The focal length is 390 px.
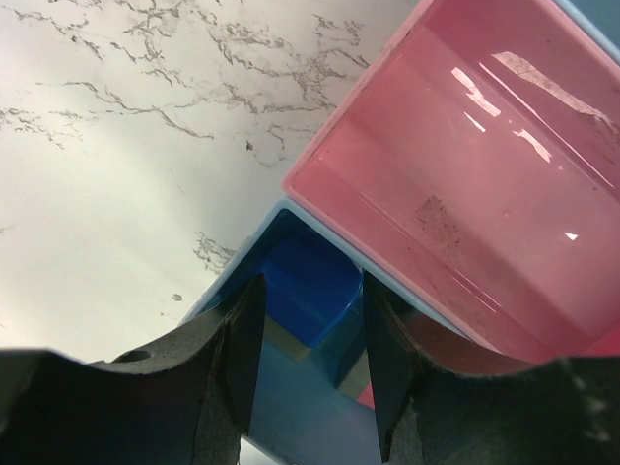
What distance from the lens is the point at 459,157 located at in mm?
163

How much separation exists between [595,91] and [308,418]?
0.566 feet

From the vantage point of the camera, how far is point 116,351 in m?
0.208

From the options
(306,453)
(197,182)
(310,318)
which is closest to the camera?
(306,453)

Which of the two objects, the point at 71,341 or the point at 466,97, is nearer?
the point at 466,97

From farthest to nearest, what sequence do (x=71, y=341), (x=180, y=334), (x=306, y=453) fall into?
(x=71, y=341)
(x=306, y=453)
(x=180, y=334)

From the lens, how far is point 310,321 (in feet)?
0.500

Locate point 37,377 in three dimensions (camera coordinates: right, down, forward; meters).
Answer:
(-0.024, 0.013, 0.035)

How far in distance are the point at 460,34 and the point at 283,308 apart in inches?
5.08

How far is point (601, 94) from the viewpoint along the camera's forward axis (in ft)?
0.499

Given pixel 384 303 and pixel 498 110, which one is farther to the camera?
pixel 498 110

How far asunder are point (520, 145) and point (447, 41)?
0.053 meters

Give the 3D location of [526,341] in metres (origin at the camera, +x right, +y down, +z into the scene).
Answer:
(0.104, 0.052, 0.182)

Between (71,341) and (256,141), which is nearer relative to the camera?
(256,141)

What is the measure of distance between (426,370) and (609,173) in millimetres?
153

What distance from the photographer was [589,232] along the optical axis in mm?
167

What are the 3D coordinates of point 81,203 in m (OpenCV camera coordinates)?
(-0.110, -0.014, 0.187)

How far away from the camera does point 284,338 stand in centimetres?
15.6

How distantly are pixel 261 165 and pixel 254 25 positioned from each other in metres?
0.058

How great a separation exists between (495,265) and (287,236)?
0.097m

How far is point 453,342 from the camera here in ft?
0.268

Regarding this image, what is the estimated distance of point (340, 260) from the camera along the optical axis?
0.512 ft

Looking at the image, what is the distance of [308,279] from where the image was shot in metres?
0.152
